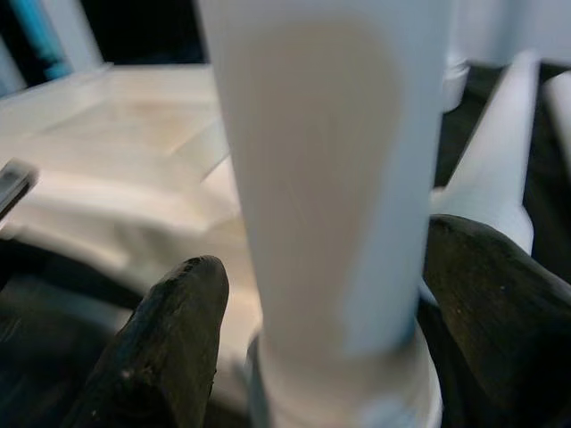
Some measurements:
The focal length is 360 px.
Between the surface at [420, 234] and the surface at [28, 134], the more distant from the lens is the surface at [28, 134].
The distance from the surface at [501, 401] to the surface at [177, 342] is 6.0cm.
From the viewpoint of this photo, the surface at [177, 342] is 6.7cm away.
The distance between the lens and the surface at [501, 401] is 6.5cm.
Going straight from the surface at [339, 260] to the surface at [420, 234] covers 2.3cm.
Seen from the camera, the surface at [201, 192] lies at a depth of 28.2cm.
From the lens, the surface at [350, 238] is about 6.5cm away.
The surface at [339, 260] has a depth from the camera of 6.7cm.
